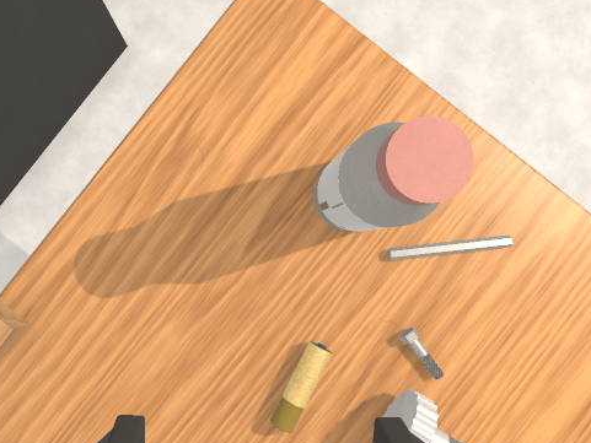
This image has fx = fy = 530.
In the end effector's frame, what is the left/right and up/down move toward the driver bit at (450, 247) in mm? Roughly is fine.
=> right by 117 mm, up by 28 mm
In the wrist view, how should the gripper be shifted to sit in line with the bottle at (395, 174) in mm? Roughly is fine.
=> right by 48 mm, up by 78 mm
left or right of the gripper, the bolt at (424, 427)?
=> right
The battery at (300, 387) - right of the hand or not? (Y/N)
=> Y
